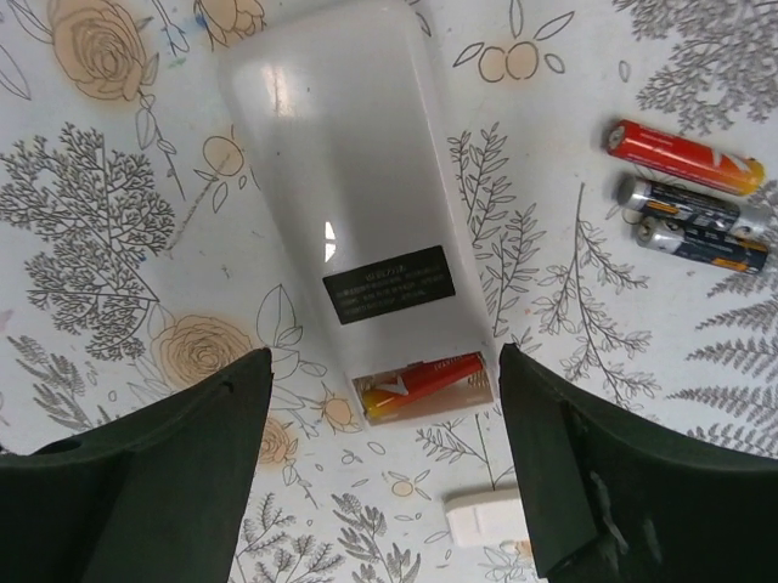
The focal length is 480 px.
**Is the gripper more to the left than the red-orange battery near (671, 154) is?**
Yes.

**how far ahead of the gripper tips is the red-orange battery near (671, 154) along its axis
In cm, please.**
3.3 cm.

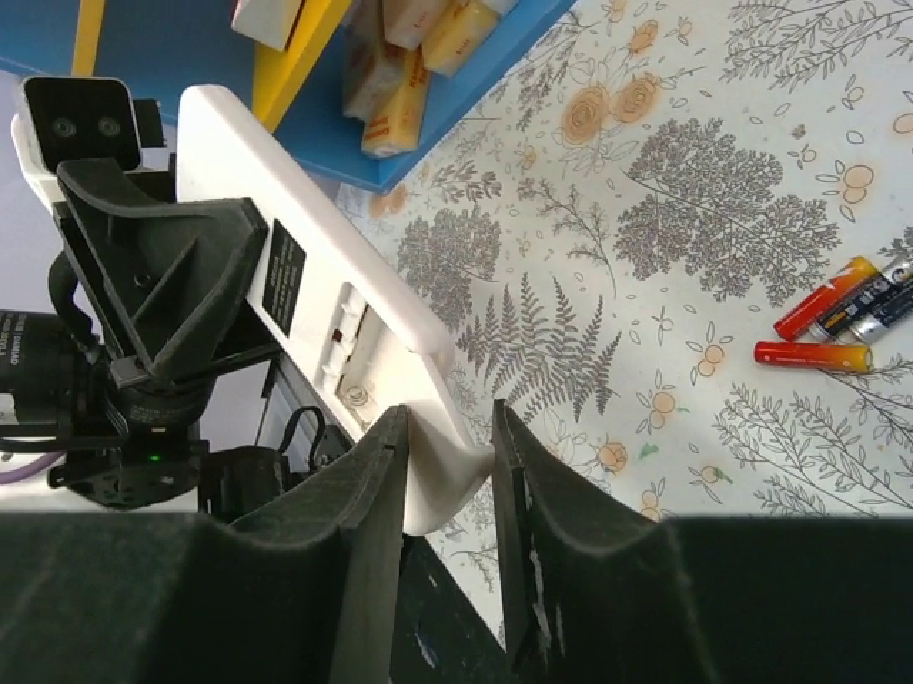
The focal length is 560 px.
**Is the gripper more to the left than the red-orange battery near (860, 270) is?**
Yes.

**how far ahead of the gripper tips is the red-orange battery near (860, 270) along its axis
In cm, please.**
8.6 cm.

